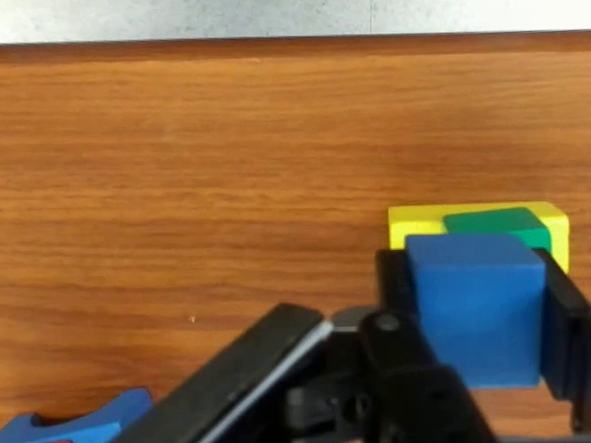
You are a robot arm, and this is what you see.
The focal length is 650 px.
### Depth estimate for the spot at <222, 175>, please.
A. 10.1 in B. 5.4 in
A. 10.1 in

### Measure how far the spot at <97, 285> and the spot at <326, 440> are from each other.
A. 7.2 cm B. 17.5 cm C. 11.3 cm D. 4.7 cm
B. 17.5 cm

